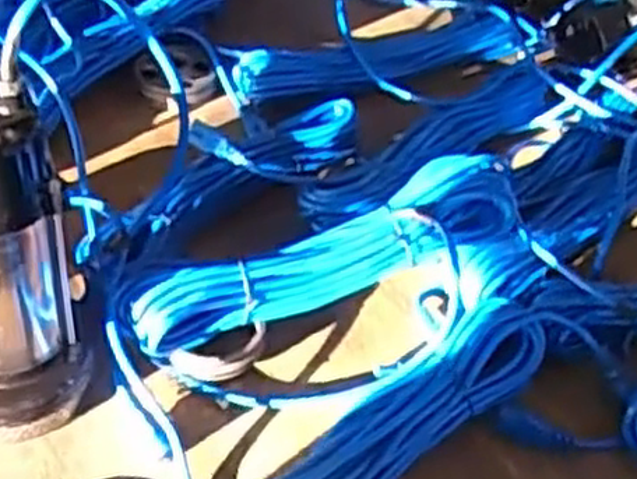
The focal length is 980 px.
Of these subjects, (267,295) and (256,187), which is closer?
(267,295)

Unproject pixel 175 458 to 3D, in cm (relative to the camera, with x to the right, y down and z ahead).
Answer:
(-10.7, 16.5, 73.1)

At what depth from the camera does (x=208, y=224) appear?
2.974 feet

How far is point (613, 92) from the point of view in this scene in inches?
42.07

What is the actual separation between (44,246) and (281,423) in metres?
0.241

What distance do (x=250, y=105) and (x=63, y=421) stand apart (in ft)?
1.474

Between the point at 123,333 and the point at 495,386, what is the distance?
0.299 metres

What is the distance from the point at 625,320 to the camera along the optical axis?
86.4 cm

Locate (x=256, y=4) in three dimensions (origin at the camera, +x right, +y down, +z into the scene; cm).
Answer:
(-8.2, -31.2, 130.6)

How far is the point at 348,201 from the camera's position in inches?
35.83

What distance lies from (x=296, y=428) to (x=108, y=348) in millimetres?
161

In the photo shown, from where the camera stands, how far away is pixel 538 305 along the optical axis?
84.2 cm

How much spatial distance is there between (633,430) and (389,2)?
2.349 ft

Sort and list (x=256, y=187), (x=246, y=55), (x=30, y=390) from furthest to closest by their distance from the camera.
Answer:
(x=246, y=55)
(x=256, y=187)
(x=30, y=390)

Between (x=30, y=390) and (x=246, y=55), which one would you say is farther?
(x=246, y=55)

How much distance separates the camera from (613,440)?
0.785 meters

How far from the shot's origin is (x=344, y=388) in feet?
2.608

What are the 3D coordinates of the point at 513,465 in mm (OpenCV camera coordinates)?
(154, 179, 766)

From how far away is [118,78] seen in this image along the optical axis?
1.115 metres

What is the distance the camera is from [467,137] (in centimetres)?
104.0

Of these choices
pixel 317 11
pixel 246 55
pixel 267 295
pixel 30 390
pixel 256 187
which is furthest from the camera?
pixel 317 11

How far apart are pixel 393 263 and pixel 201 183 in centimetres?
20.9

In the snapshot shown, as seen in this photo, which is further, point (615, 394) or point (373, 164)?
point (373, 164)
